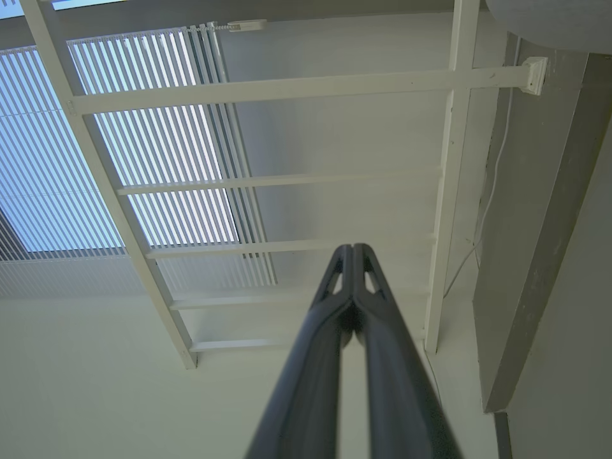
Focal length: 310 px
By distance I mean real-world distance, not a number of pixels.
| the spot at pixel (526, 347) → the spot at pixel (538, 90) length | 611 mm |
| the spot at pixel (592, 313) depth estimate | 519 mm |
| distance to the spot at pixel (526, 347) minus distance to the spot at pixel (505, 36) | 120 mm |
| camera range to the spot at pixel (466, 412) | 944 mm |
